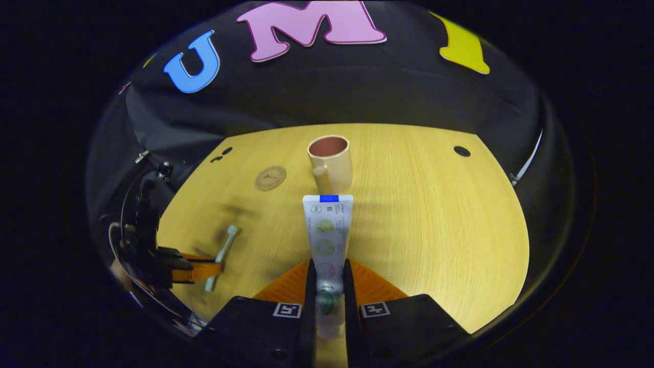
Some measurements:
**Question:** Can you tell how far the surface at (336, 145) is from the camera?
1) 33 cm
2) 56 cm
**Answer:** 1

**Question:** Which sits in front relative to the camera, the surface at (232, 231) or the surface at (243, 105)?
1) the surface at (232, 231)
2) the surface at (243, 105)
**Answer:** 1

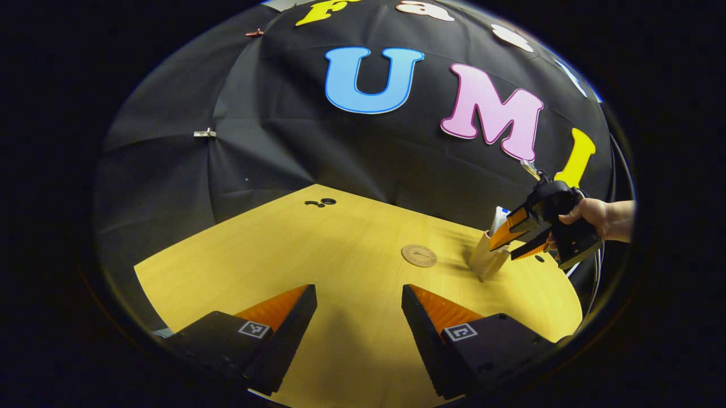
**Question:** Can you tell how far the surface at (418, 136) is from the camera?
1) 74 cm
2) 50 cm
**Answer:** 2

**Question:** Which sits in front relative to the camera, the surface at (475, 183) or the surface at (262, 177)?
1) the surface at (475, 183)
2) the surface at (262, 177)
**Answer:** 1

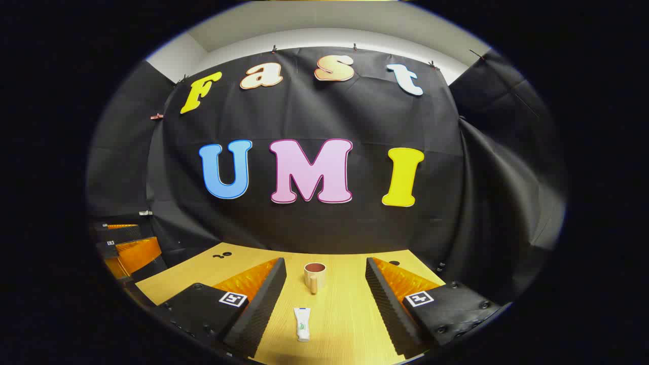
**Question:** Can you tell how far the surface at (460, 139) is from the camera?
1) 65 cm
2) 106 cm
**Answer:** 1

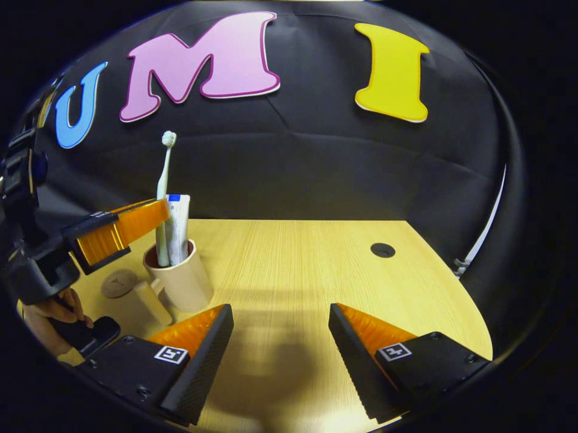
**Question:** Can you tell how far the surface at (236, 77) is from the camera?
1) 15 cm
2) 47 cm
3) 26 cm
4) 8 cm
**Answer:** 3

